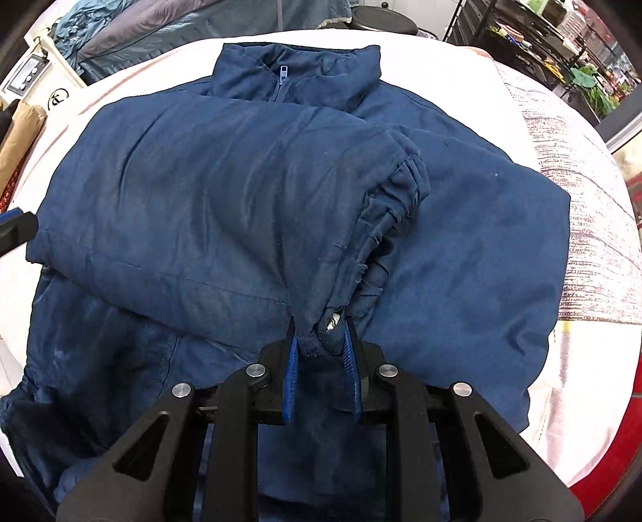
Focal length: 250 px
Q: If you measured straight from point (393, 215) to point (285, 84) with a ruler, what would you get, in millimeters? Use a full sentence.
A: The distance of point (393, 215) from point (285, 84) is about 188 millimeters.
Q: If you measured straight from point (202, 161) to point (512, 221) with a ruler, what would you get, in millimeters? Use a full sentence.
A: The distance of point (202, 161) from point (512, 221) is about 223 millimeters.
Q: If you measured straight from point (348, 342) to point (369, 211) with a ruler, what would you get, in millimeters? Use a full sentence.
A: The distance of point (348, 342) from point (369, 211) is about 57 millimeters.
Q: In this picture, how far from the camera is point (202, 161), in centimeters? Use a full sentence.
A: In this image, the depth of point (202, 161) is roughly 12.3 centimeters.
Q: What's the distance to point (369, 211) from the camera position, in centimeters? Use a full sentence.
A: From the lens, point (369, 211) is about 10.4 centimeters away.
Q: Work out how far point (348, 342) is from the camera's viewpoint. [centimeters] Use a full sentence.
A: Point (348, 342) lies at roughly 9.7 centimeters from the camera.
